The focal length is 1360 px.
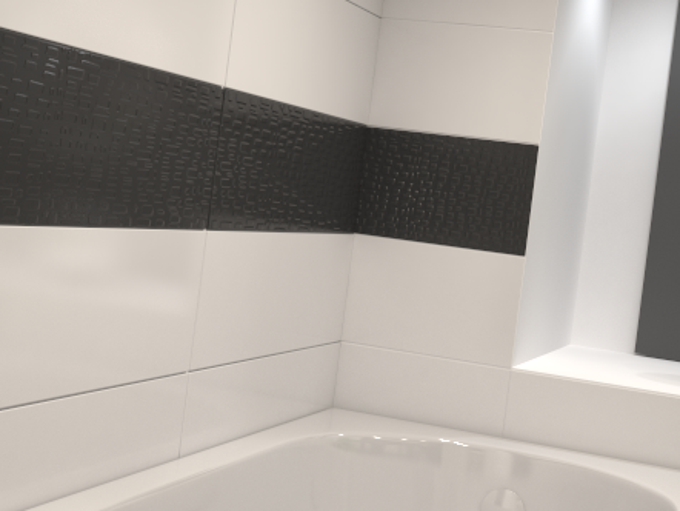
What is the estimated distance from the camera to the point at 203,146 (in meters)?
2.61

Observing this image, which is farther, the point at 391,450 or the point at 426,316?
the point at 426,316

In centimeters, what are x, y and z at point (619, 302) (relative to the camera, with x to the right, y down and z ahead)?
(85, 14, 413)

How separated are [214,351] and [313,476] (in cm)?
48

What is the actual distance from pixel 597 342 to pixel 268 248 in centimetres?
153

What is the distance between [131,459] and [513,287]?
1227mm

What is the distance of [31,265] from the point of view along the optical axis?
2.10 meters

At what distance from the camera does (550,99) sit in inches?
134

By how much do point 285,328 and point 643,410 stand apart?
2.91ft

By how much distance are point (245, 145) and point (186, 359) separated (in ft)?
1.50

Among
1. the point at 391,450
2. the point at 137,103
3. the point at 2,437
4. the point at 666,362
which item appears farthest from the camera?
the point at 666,362

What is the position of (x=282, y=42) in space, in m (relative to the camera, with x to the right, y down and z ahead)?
(-0.12, -0.46, 2.90)

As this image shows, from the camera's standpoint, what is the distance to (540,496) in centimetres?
320

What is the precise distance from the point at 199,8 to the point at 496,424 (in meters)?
1.41

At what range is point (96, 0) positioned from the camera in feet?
7.10

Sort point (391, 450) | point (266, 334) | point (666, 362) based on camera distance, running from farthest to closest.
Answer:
1. point (666, 362)
2. point (391, 450)
3. point (266, 334)

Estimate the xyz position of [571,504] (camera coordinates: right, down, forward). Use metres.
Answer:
(0.53, 0.57, 3.15)

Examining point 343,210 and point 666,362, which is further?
point 666,362

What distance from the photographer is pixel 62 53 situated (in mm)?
2094

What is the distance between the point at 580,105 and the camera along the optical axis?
383 centimetres

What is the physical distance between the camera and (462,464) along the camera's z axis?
3259mm

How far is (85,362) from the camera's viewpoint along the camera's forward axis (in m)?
2.30

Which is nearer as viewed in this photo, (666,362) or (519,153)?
(519,153)
